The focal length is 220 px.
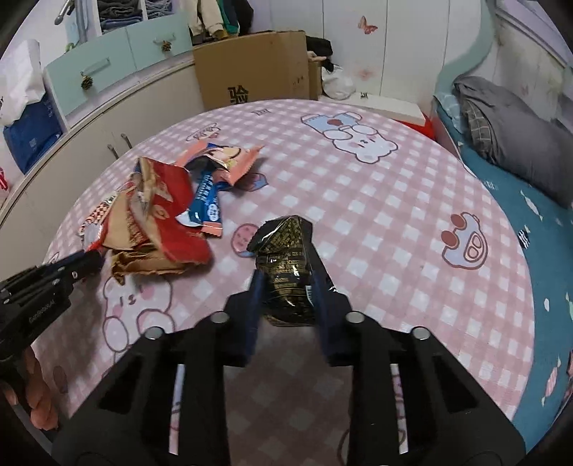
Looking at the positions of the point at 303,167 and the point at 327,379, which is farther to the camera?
the point at 303,167

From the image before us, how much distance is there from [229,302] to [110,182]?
0.290 meters

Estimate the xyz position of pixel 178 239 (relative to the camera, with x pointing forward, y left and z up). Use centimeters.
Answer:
(12.9, 6.9, -1.2)

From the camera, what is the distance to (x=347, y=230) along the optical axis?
15.8 cm

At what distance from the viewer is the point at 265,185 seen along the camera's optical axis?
0.199 meters

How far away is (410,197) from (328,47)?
135.5cm

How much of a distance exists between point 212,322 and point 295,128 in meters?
0.254

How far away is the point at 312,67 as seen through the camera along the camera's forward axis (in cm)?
100.4

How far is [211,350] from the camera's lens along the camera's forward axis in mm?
61

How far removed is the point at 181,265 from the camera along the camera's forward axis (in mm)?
131

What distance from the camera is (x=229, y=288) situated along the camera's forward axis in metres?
0.135

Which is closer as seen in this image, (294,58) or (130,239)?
(130,239)

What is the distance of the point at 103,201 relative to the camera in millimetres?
196

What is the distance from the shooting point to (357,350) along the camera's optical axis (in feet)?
0.210

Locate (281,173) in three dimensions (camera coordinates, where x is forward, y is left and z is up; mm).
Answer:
(209, 6, 45)

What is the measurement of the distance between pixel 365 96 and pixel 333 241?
55.69 inches

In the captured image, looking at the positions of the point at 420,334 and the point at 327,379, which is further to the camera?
the point at 327,379
